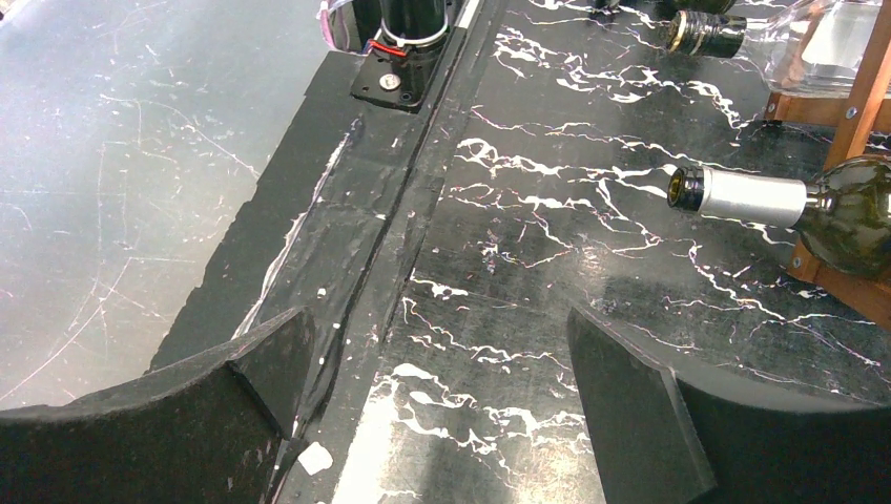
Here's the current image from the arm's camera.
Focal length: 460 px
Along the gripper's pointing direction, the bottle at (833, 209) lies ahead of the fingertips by 10 cm.
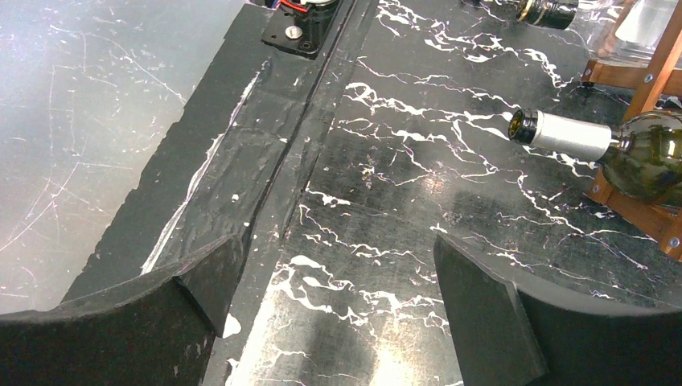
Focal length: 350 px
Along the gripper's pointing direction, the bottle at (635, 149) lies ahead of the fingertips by 11 cm.
